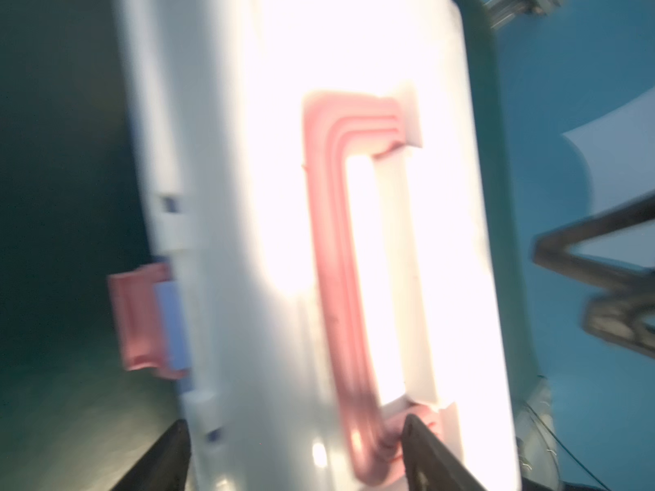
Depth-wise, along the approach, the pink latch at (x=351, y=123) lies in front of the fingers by 3.9 centimeters.
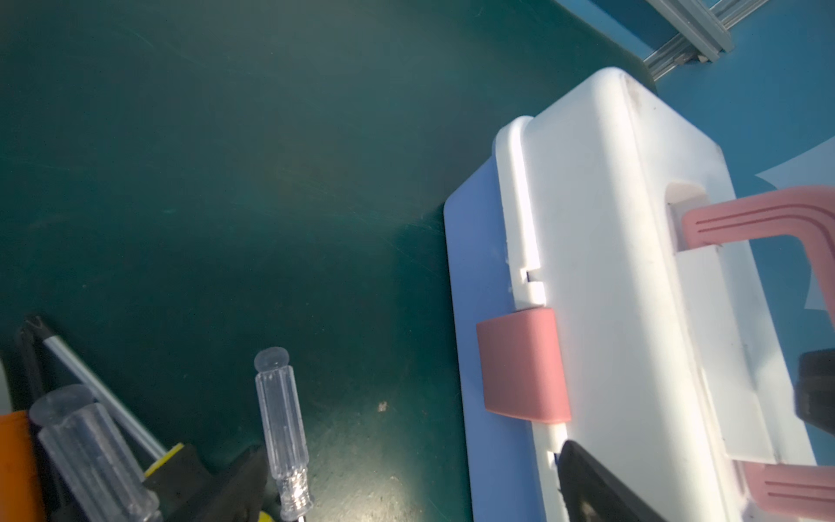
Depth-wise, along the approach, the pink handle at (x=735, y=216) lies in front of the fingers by 6.8 centimeters.
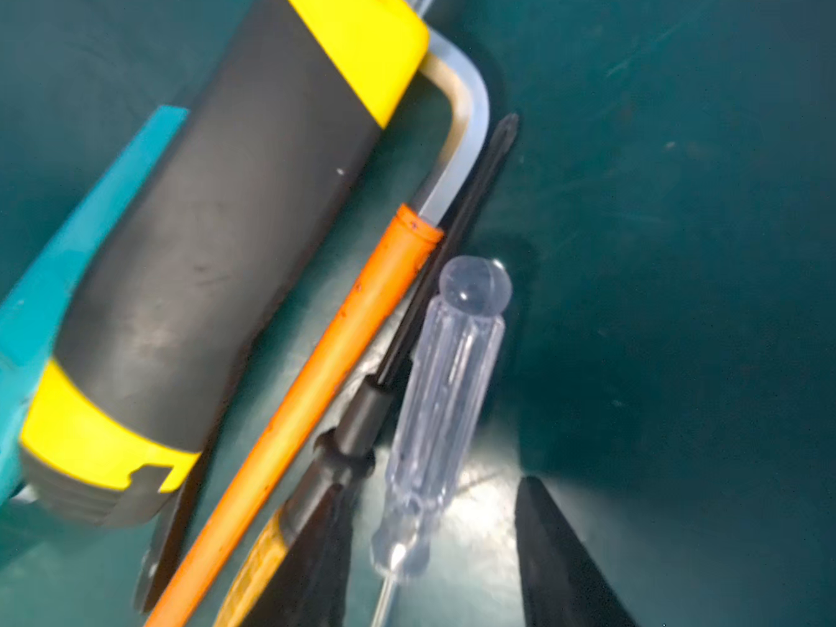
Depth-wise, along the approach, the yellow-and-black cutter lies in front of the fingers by 1.5 centimeters.
